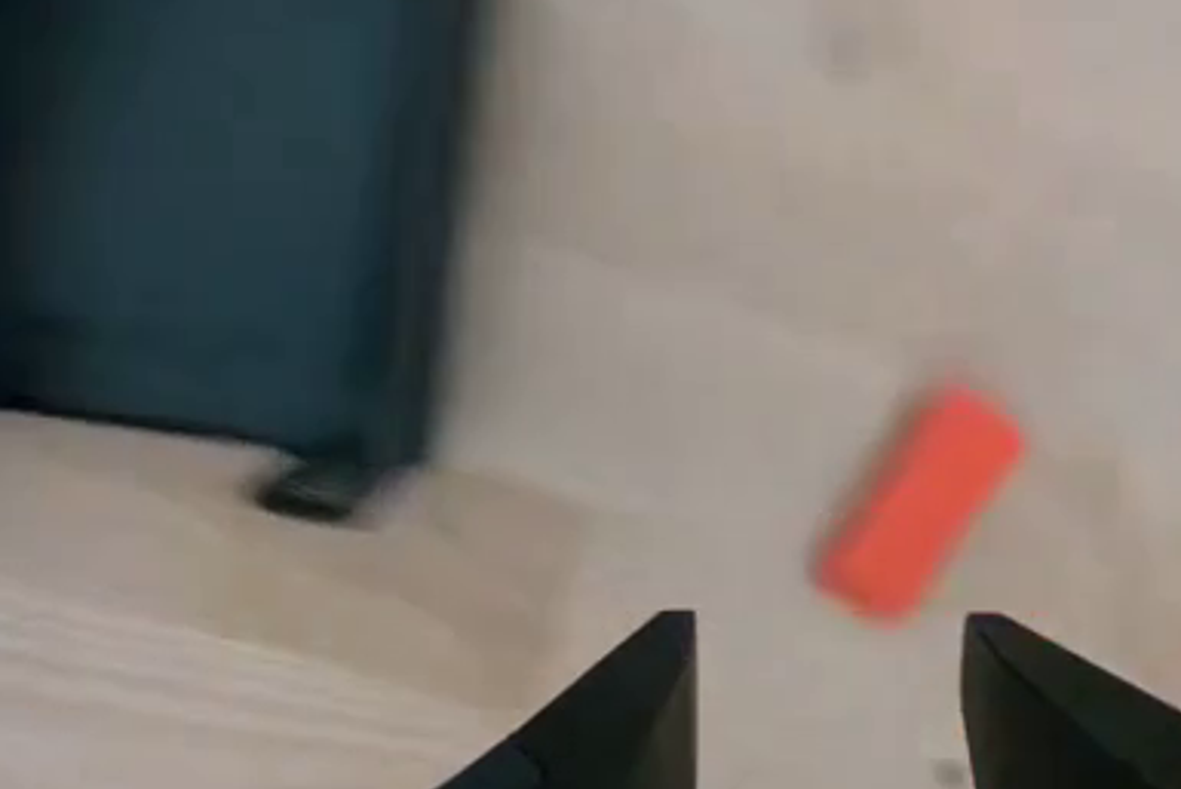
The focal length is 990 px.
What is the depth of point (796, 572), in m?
0.214
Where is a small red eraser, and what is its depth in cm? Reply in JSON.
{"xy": [952, 458], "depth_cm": 21.0}
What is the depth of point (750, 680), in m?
0.218
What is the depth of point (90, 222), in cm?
18.0
